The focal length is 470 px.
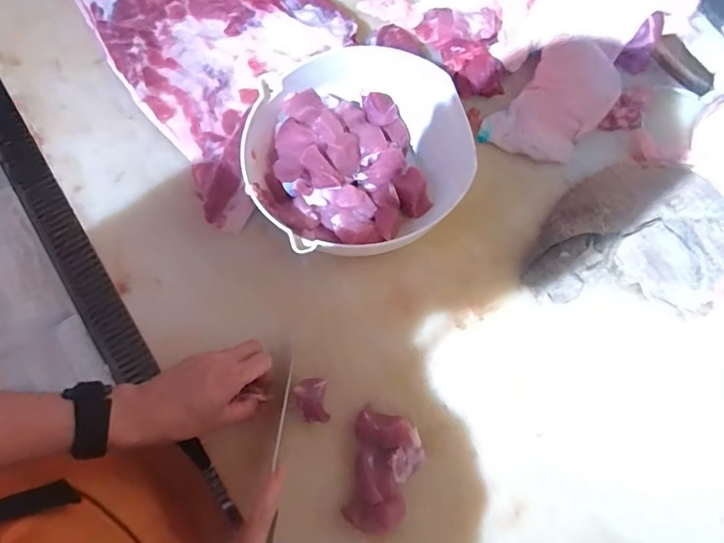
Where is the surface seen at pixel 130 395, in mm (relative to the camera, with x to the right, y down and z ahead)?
(-194, 104, 390)

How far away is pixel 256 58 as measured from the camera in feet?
1.778

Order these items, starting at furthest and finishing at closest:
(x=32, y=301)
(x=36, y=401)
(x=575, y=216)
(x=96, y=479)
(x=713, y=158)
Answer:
1. (x=32, y=301)
2. (x=713, y=158)
3. (x=575, y=216)
4. (x=96, y=479)
5. (x=36, y=401)

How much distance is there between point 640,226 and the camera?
1.690 ft

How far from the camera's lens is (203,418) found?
0.412m

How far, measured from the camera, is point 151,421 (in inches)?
15.35

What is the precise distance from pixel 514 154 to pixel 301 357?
0.350 metres

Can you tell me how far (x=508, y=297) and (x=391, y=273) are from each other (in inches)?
5.26

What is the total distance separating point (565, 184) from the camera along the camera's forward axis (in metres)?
0.567

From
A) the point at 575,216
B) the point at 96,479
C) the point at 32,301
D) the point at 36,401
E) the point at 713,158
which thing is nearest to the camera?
the point at 36,401

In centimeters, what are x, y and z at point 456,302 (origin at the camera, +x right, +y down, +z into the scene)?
(10.7, 3.5, 53.7)

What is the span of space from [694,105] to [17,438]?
783 millimetres

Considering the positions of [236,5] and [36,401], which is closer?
[36,401]

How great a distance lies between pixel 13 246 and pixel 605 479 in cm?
160.8

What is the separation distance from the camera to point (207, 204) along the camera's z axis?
1.703 ft

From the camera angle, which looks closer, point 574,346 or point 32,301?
point 574,346

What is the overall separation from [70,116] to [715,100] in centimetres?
78.4

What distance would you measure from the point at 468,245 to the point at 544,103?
7.55 inches

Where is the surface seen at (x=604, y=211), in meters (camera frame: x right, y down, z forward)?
(0.255, -0.063, 0.504)

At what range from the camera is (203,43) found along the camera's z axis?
559 mm

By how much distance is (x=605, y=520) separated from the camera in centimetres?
49.5

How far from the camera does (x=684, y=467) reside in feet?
1.703
